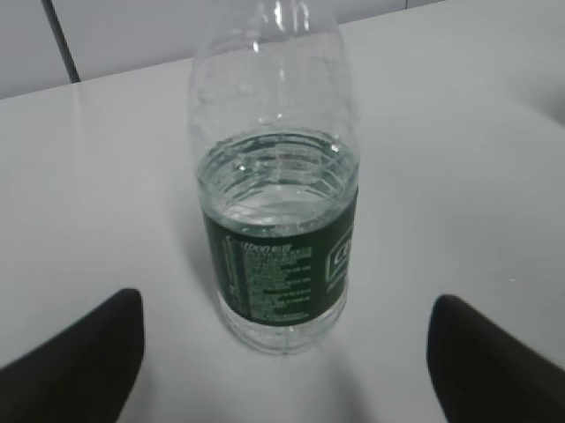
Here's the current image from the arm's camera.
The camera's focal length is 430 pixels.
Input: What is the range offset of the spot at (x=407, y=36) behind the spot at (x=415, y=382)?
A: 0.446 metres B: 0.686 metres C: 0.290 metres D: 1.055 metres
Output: C
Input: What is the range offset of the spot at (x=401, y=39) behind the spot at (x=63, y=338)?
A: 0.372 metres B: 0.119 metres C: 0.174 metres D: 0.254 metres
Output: A
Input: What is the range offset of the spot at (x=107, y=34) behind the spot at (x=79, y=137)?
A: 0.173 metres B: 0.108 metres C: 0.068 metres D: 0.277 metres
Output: C
